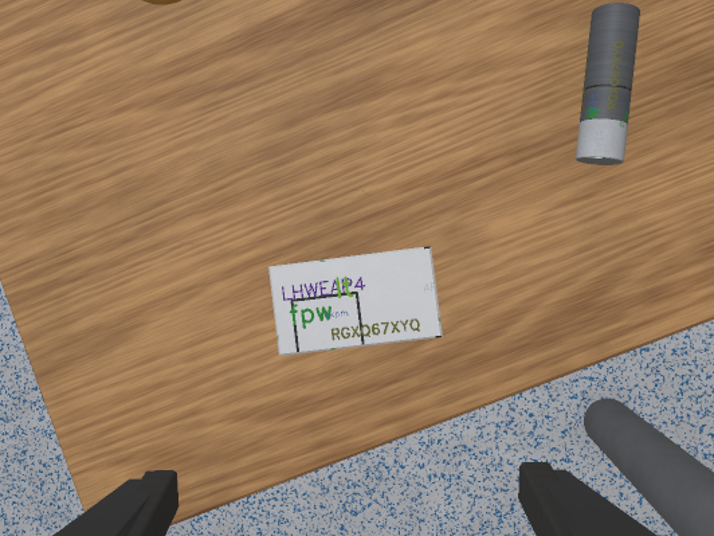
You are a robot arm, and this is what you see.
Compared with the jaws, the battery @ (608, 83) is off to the right.
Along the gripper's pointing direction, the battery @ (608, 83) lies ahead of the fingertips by 15 cm.
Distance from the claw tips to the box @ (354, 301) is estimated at 10 cm.
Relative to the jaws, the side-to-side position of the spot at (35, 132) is 16 cm to the left.
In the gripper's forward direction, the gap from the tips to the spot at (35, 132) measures 20 cm.
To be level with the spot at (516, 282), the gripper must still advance 16 cm.
